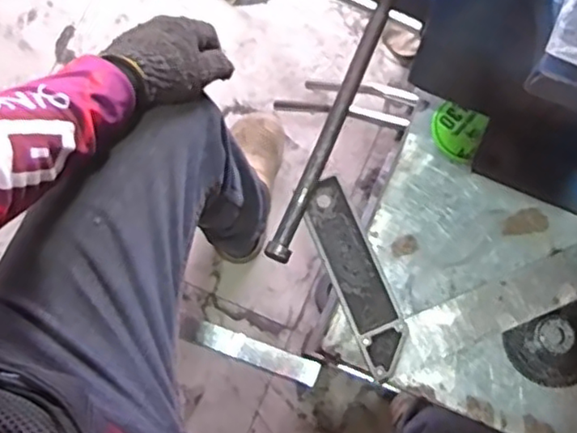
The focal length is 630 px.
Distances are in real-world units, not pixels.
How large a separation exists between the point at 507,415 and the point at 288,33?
2.804 ft

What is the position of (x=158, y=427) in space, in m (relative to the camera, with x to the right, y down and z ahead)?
(-0.111, 0.180, 0.542)

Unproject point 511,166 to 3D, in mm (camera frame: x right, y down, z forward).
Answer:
(206, -46, 578)

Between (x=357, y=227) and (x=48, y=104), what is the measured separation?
274 millimetres

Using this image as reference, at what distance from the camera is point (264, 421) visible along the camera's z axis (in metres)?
1.045

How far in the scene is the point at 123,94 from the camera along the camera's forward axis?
1.793 ft

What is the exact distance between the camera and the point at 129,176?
595 millimetres

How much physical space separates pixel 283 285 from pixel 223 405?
8.71 inches

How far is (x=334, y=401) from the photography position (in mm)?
1054

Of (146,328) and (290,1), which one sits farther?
(290,1)

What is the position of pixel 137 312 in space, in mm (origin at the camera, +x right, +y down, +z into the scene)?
(-138, 89, 585)

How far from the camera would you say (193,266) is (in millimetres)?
1106

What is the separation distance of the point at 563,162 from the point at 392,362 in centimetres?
23.8

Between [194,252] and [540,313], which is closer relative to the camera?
[540,313]

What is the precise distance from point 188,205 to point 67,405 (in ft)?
0.942

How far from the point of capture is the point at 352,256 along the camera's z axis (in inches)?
21.99

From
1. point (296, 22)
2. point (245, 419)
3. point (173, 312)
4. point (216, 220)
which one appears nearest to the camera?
point (173, 312)

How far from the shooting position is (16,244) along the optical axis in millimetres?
593

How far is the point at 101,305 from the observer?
57.0 cm

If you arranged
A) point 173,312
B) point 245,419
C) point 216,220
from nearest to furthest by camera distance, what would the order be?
point 173,312 → point 216,220 → point 245,419

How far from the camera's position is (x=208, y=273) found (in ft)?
3.614

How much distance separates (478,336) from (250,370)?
1.923 feet

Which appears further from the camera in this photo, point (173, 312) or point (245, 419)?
point (245, 419)
